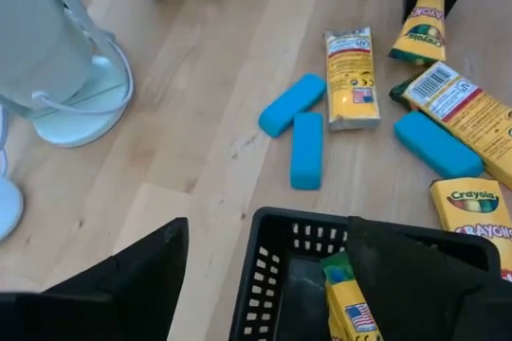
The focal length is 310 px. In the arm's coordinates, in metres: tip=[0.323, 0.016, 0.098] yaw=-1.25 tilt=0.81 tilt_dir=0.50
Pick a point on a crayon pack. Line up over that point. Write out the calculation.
Crayon pack: at (347, 303)
Going straight down, the gripper lands at: (282, 269)
Error right in the picture ≈ 0.035 m
Error up in the picture ≈ -0.022 m
Picture right, in the arm's axes = (cos(yaw), sin(yaw)) = (cos(-1.25), sin(-1.25)) = (0.315, -0.949)
Picture up, in the arm's axes = (-sin(yaw), cos(yaw)) = (0.949, 0.315)
Move = error right × picture right + error up × picture up = 0.035 × (0.315, -0.949) + (-0.022) × (0.949, 0.315) = (-0.010, -0.040) m
New position = tip + move = (0.323, 0.016) + (-0.010, -0.040) = (0.313, -0.024) m
Distance to move = √((-0.010)² + (-0.040)²) = 0.041 m
Lined up to begin with (within 0.02 m)? 0.041 ≥ 0.02, so no
